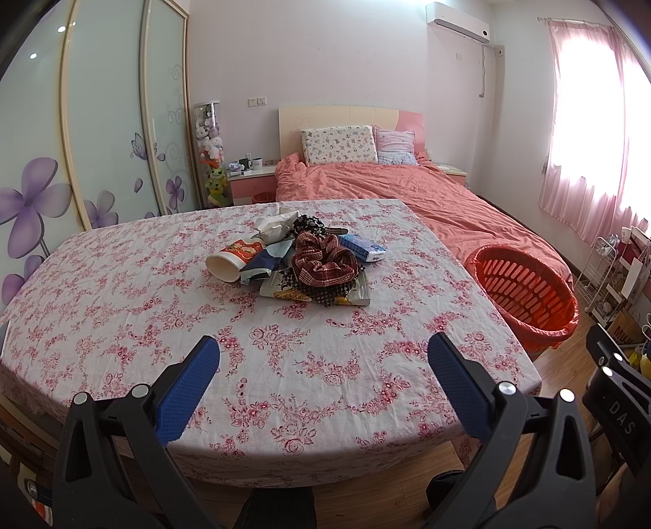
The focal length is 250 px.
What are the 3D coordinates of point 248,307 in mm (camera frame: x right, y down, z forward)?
(-102, 56, 327)

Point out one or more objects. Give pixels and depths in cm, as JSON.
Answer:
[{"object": "red plaid scrunchie", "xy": [324, 259], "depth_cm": 34.2}, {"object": "snack wrapper", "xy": [358, 295], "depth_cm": 33.0}, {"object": "blue tissue pack", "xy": [362, 247], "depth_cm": 39.5}, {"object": "tipped paper cup", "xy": [232, 261], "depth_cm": 33.8}, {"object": "floral cloth", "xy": [163, 318], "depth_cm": 29.9}]

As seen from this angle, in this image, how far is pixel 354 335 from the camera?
290 mm

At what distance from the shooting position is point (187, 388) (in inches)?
3.03

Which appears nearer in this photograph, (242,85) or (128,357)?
(128,357)

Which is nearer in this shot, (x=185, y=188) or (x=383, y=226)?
(x=383, y=226)

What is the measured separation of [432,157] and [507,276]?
2.53 metres

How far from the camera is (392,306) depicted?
1.075 ft

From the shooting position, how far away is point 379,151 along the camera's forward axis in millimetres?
2141

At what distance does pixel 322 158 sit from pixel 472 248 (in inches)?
60.70

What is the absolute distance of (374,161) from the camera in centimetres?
211.4

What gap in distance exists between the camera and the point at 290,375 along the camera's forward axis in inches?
9.57

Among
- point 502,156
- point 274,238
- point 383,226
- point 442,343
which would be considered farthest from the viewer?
point 502,156

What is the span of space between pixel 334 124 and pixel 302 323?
7.472 feet

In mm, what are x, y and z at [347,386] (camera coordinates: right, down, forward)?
(24, 122, 232)

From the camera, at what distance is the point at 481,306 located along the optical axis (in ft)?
1.05

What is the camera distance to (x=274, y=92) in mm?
1915

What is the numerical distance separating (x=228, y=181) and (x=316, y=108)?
1075 mm
